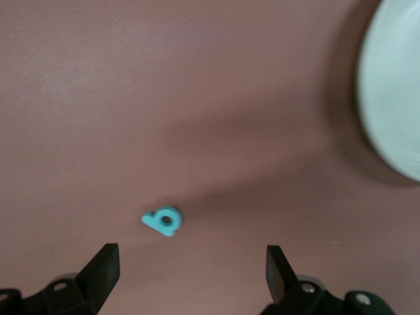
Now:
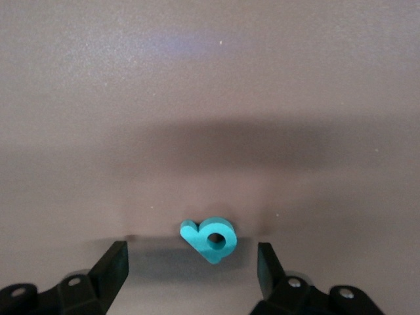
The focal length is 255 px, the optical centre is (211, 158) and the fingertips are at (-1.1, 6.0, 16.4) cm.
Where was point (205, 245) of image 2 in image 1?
[159, 224]
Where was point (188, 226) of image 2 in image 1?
[146, 215]
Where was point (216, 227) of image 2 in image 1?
[164, 212]
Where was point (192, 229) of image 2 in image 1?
[149, 217]
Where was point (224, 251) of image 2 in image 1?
[173, 226]
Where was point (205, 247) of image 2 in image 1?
[159, 226]
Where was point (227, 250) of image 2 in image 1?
[175, 225]
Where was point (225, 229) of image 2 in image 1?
[170, 212]
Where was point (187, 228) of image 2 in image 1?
[146, 216]
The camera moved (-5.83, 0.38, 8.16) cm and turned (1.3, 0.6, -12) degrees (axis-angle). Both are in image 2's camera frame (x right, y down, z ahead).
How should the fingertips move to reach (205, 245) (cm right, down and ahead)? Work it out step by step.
In image 1: (159, 224)
Lens distortion: small
Without the rotation = (159, 224) rotated by (-1.3, -0.6, 12) degrees = (143, 218)
Shift in x = 143 - 205 = -62 px
Pixels from centre = 143 - 211 = -68 px
Depth = (focal length · move right - pixels from centre · move ahead) / shift = (255 · (-5.83) - (-68) · 8.16) / (-62) = (-1486.65 - (-554.88)) / (-62) = -931.77 / (-62) = 15.0 cm
Right of the camera = (x - centre x) · depth / focal length = (205 - 211) · 15.0 / 255 = -0.4 cm
Down from the camera = (y - centre y) · depth / focal length = (245 - 158) · 15.0 / 255 = 5.1 cm
Offset = (right, down, depth) - fingertips = (-0.4, 5.1, 15.0) - (-1.1, 6.0, 16.4) = (0.7, -0.9, -1.4) cm
Is that point where the fingertips would close? yes
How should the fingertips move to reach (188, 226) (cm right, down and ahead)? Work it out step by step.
In image 1: (146, 215)
Lens distortion: small
Without the rotation = (146, 215) rotated by (-1.3, -0.6, 12) degrees = (132, 206)
Shift in x = 132 - 188 = -56 px
Pixels from centre = 132 - 211 = -79 px
Depth = (focal length · move right - pixels from centre · move ahead) / shift = (255 · (-5.83) - (-79) · 8.16) / (-56) = (-1486.65 - (-644.64)) / (-56) = -842.01 / (-56) = 15.0 cm
Right of the camera = (x - centre x) · depth / focal length = (188 - 211) · 15.0 / 255 = -1.4 cm
Down from the camera = (y - centre y) · depth / focal length = (226 - 158) · 15.0 / 255 = 4.0 cm
Offset = (right, down, depth) - fingertips = (-1.4, 4.0, 15.0) - (-1.1, 6.0, 16.4) = (-0.3, -2.0, -1.4) cm
Is that point where the fingertips would close? no
